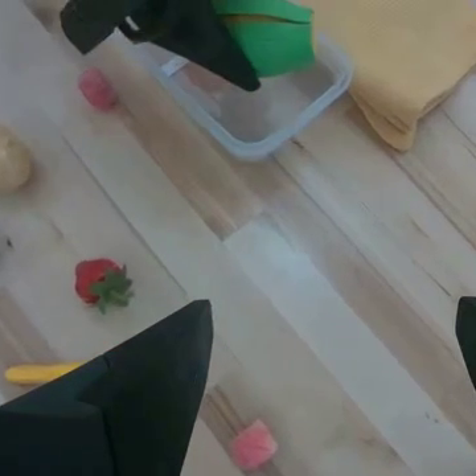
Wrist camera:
If the gripper needs to retreat from the pink fruit at (98, 91), does it go right or left from the camera's viewpoint?
Answer:
Right.
To centre the leafy red strawberry at (103, 284), which direction would be productive to pan, left or right?
Answer:
Left.
